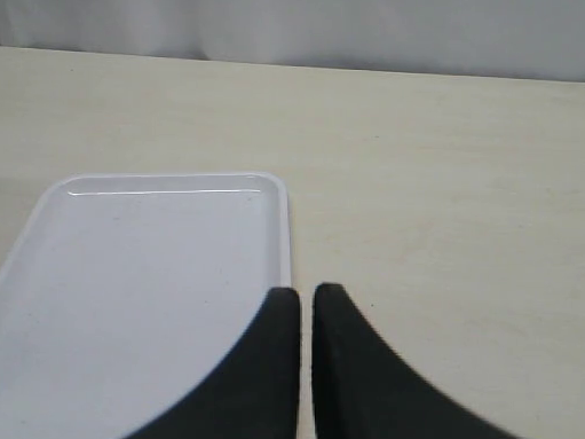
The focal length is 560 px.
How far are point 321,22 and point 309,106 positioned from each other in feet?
0.464

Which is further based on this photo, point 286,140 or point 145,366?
point 286,140

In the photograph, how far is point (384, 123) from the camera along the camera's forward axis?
1.935ft

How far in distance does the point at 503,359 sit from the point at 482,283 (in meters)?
0.065

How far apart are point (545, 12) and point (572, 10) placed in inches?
1.13

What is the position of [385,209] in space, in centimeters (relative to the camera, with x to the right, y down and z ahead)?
(7.7, -0.9, 46.8)

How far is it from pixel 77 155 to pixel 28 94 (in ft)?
0.550

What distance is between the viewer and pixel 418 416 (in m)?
0.068

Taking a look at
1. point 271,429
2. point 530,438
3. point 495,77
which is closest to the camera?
point 271,429

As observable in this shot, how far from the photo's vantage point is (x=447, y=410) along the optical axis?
0.071 m

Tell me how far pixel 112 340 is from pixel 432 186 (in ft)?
0.954

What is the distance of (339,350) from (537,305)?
33.5cm

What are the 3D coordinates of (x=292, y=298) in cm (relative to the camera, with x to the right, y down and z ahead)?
(0.0, 1.5, 11.0)

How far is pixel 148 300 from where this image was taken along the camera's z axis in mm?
385

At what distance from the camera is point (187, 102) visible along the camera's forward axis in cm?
62.8

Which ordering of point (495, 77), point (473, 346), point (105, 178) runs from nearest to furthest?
point (473, 346)
point (105, 178)
point (495, 77)

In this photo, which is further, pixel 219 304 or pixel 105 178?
pixel 105 178

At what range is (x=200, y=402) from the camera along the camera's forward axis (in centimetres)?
7.2

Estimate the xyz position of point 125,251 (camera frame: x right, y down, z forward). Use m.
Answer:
(-0.126, 0.024, 0.425)

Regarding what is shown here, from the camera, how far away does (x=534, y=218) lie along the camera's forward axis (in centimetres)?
45.9

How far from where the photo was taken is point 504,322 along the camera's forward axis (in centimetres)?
37.0

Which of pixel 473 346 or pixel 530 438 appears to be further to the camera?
pixel 473 346

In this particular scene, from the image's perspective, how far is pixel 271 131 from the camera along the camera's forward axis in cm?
57.6
